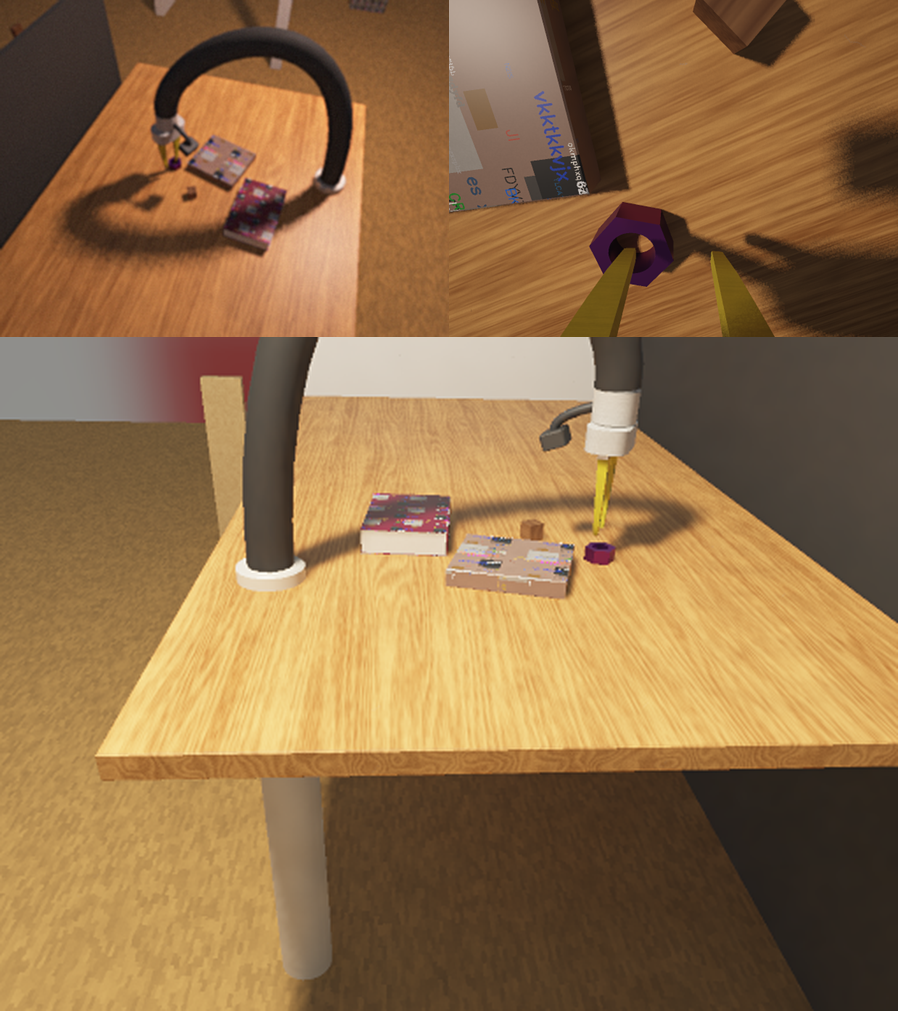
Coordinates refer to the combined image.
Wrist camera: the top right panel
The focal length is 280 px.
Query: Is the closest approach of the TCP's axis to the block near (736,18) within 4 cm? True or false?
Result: false
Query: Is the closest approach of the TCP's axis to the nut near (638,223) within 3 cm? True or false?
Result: true
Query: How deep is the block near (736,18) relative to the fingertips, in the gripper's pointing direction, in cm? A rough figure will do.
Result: The forward offset of the block near (736,18) from the gripper's fingertips along the gripper's axis is 1 cm.
